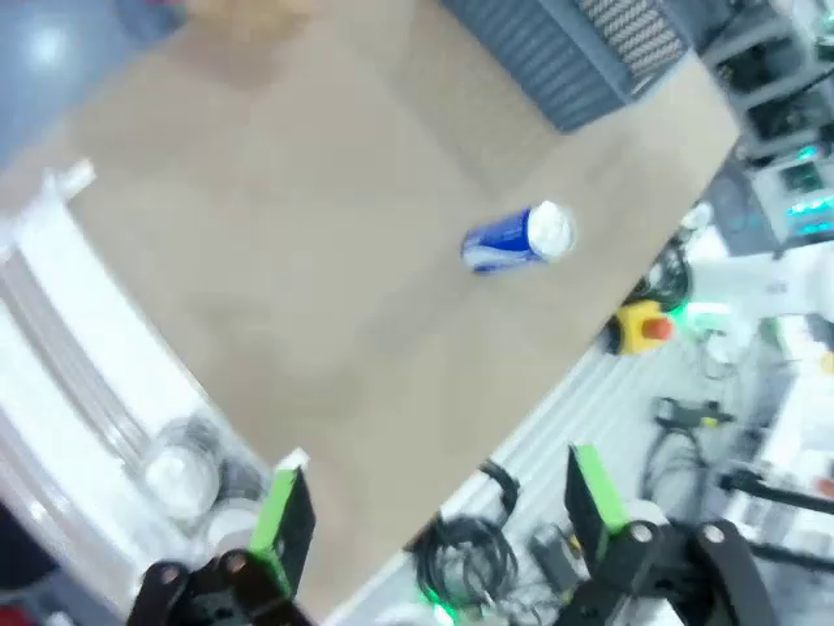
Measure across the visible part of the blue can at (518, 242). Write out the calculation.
Physical size ≈ 4.7 cm
Opposite edges: (508, 216), (526, 263)
Size in the image = √((526 − 508)² + (263 − 216)²) = 50 px
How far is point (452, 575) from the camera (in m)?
0.631
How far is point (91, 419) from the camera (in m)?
0.362
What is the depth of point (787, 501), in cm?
67.8
